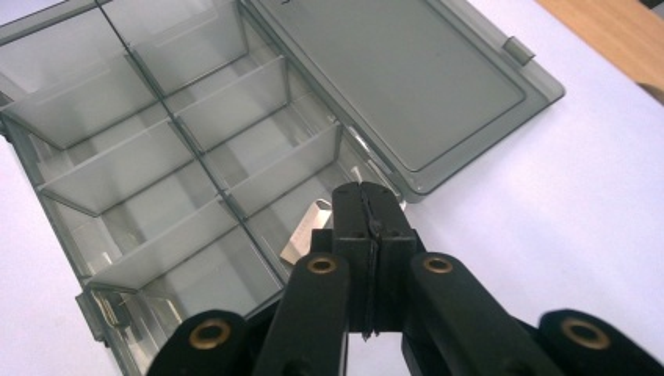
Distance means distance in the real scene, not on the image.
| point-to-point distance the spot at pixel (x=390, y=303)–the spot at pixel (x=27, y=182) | 22 centimeters. |
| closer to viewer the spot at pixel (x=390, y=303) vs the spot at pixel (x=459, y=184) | The spot at pixel (x=390, y=303). |
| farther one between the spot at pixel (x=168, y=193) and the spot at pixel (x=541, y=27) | The spot at pixel (x=541, y=27). |
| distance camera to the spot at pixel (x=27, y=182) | 19 centimeters. |
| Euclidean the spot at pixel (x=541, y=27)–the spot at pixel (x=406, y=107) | 12 centimeters. |
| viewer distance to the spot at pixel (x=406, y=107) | 22 centimeters. |
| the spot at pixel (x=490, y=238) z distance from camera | 19 centimeters. |
